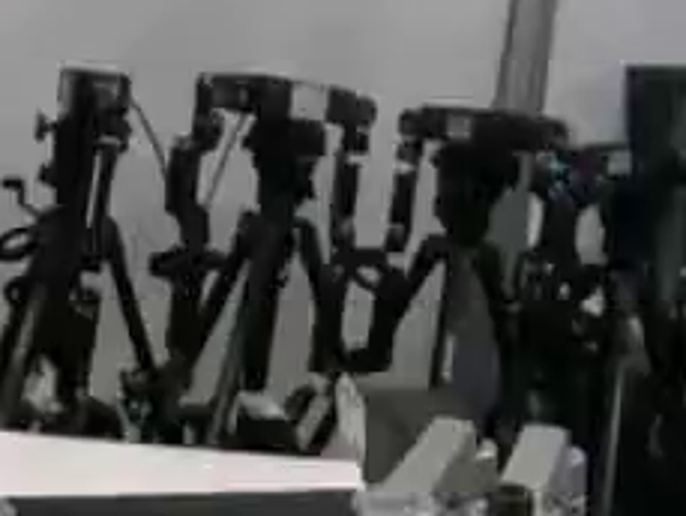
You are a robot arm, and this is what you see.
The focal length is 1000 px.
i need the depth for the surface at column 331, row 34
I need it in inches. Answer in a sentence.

The distance from the camera to the surface at column 331, row 34 is 69.8 inches.

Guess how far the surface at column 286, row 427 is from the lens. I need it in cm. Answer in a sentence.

Seen from the camera, the surface at column 286, row 427 lies at a depth of 137.1 centimeters.

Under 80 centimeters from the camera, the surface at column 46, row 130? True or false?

false

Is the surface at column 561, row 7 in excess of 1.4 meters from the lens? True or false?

true

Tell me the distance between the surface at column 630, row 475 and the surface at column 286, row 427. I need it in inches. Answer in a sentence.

Taking depth into account, the surface at column 630, row 475 and the surface at column 286, row 427 are 18.1 inches apart.

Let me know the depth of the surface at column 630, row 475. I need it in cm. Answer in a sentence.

The distance between the lens and the surface at column 630, row 475 is 144.5 centimeters.

